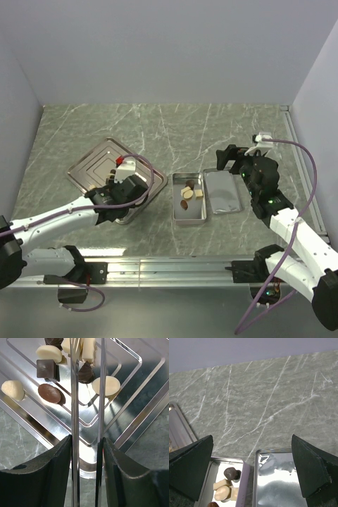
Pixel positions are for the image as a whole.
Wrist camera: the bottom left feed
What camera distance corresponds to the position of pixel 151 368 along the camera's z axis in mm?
216

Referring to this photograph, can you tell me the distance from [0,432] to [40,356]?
144mm

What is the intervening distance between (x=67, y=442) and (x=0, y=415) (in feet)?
0.62

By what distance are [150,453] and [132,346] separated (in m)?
0.16

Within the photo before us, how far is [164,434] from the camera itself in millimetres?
218

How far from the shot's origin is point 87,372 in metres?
0.21

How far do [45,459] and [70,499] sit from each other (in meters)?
0.19

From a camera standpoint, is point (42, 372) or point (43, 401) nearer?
point (42, 372)

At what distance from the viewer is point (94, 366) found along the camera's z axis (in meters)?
0.23

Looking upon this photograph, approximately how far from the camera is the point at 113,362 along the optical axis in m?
0.23

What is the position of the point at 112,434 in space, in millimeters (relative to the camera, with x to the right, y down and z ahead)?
(43, 18, 231)

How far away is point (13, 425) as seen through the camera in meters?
0.26

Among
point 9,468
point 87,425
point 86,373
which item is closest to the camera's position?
point 86,373

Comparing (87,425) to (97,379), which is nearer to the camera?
(97,379)

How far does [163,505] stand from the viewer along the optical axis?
29 mm

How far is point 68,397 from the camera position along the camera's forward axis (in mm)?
240

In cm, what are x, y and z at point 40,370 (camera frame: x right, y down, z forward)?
(-6.4, -7.6, 22.6)
